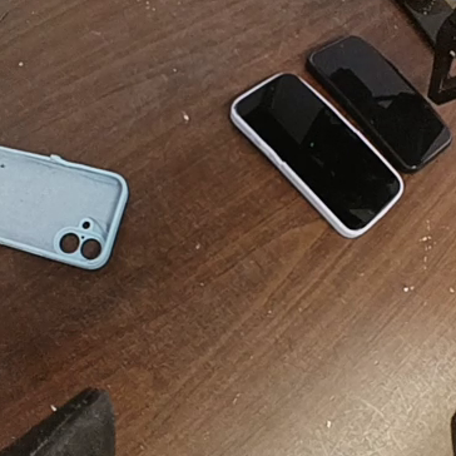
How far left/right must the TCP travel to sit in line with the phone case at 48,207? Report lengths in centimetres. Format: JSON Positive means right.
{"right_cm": -18}

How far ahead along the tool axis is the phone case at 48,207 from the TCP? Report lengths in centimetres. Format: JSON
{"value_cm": 20}

